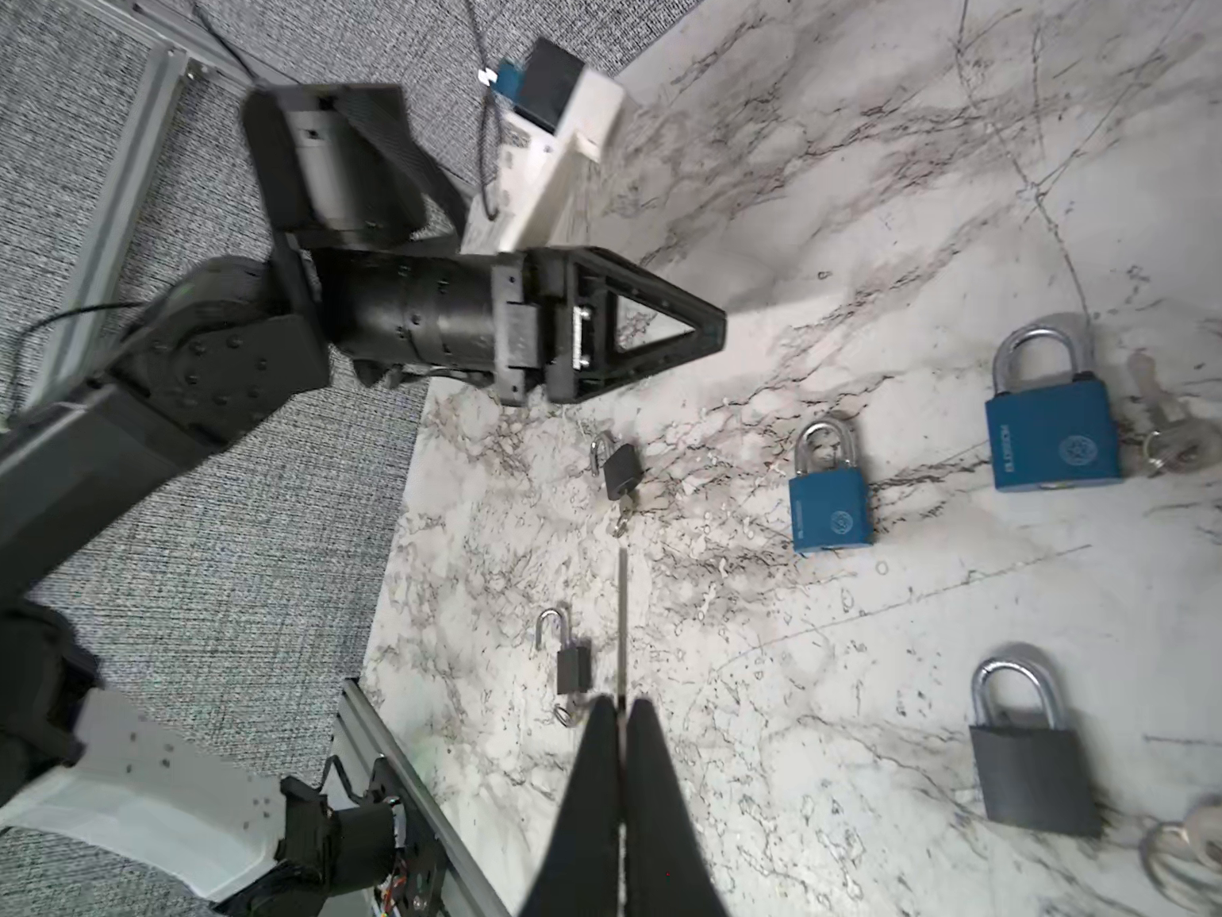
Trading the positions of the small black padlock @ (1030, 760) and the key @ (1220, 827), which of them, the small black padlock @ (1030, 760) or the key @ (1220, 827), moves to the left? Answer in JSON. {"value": "the key"}
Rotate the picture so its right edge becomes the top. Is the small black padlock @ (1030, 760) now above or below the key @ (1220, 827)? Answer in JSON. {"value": "below"}
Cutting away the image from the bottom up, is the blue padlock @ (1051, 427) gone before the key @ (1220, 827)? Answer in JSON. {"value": "no"}
